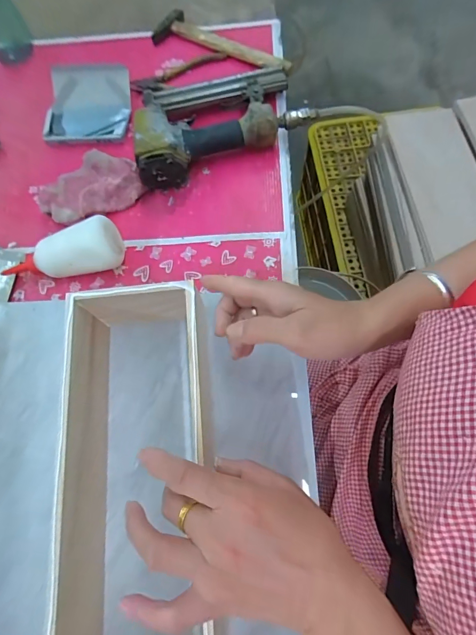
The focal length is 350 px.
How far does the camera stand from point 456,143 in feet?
2.03

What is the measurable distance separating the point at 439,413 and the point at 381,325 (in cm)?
8.9

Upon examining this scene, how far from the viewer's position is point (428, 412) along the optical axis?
8.30 inches

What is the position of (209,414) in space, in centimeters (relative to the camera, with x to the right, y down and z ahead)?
(-3.1, 10.9, 39.4)

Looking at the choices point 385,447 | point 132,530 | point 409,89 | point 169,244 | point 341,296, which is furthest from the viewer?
point 409,89

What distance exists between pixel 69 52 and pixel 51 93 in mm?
90

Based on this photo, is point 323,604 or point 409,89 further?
point 409,89

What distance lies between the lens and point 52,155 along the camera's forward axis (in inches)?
21.71

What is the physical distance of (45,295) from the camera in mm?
469

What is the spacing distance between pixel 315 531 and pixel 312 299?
0.16 m

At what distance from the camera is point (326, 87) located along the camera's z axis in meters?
1.45

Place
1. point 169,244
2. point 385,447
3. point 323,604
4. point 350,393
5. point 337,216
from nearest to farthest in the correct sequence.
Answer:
point 323,604 → point 385,447 → point 350,393 → point 169,244 → point 337,216

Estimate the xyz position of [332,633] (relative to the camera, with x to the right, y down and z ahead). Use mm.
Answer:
(55, 185, 206)

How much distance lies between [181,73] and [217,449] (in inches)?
22.54

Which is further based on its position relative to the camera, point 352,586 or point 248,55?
point 248,55

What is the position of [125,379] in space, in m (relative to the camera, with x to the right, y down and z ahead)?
(-0.129, 0.071, 0.404)

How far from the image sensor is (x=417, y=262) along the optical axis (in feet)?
1.94

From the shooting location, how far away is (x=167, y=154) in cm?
45.2

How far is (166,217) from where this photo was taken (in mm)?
484

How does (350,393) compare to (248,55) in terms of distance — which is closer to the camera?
(350,393)

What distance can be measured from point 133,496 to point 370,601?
9.44 inches

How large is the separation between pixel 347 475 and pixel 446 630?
18.5 centimetres

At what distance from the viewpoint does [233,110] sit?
0.51 m
